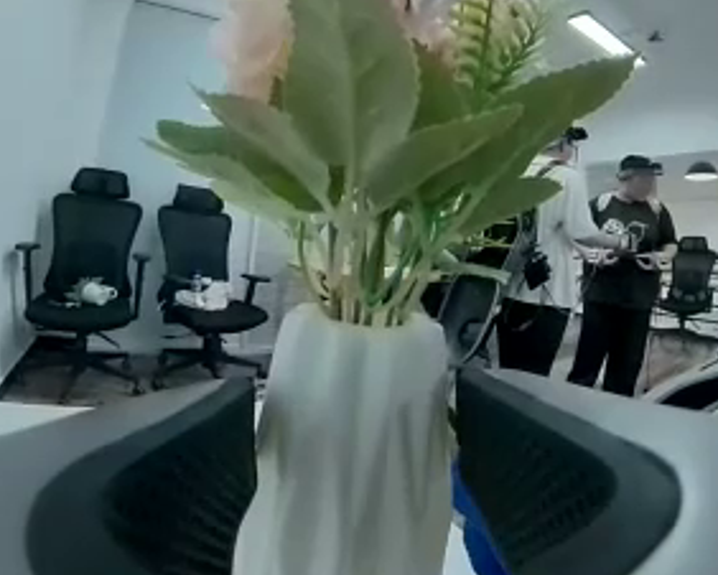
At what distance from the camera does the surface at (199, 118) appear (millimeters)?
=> 2305 mm, roughly.
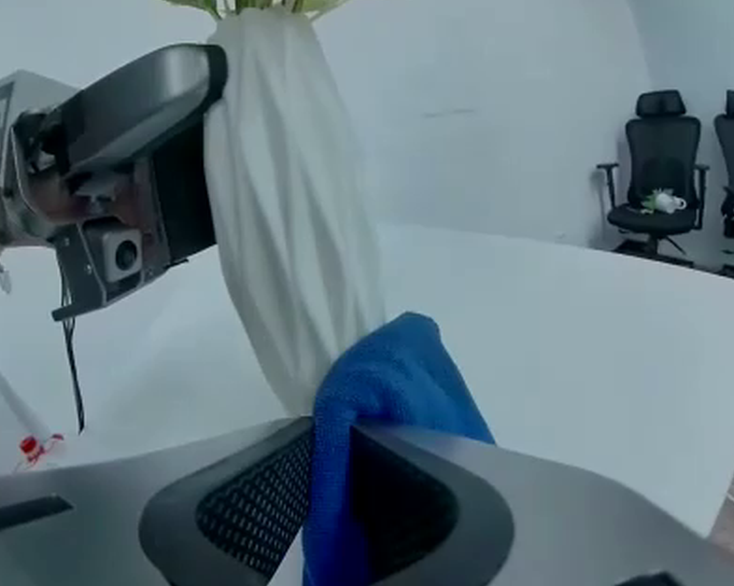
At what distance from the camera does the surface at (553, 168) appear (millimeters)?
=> 1261 mm, roughly.
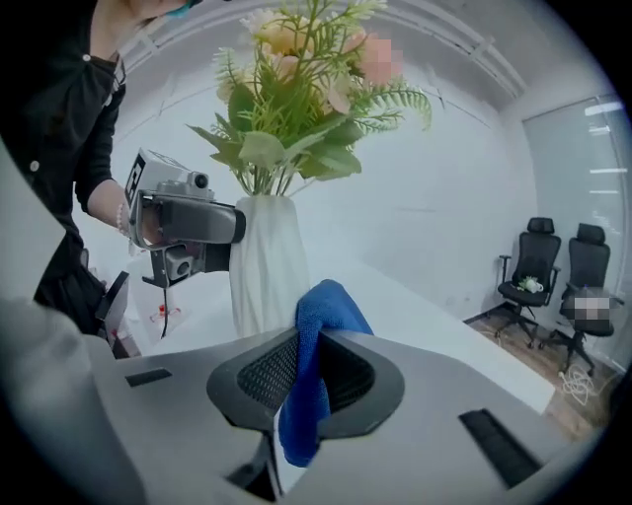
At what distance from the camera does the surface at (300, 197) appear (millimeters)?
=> 833 mm, roughly.
